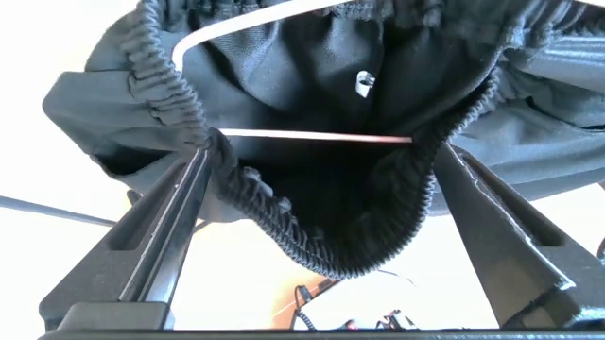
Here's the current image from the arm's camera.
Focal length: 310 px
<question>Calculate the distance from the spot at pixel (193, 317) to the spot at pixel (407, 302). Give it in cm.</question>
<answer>78 cm or so.</answer>
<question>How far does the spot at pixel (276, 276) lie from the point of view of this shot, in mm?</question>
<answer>About 1188 mm.</answer>
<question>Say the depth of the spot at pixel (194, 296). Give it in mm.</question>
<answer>The depth is 1175 mm.</answer>
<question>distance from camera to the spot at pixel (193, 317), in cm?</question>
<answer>Looks like 115 cm.</answer>
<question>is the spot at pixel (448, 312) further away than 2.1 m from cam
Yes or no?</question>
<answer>no</answer>
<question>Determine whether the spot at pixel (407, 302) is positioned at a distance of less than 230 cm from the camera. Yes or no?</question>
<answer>yes</answer>
